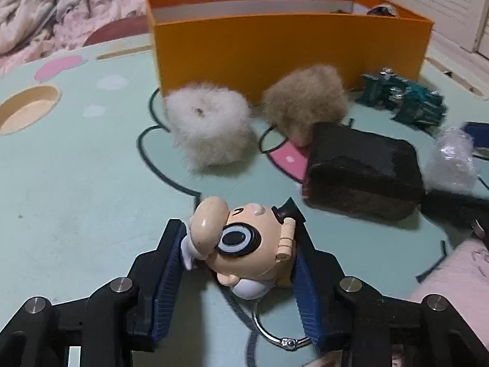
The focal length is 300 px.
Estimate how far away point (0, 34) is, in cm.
78.5
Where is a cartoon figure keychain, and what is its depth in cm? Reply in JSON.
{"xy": [243, 246], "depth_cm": 8.9}
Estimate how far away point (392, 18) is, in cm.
18.0
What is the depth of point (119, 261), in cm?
11.6
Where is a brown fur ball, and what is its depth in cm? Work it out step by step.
Pixel: (306, 101)
Edges: (284, 75), (325, 122)
Apparent span = √((325 - 284)² + (122 - 75)²) = 62 px
True span ≈ 3.3 cm
Distance from the camera = focal length × true span / apparent span = 300 × 3.3 / 62 = 16.0 cm
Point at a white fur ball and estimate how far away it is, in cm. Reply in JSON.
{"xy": [209, 128], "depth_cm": 14.6}
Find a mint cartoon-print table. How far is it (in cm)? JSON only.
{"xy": [19, 200], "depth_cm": 13.8}
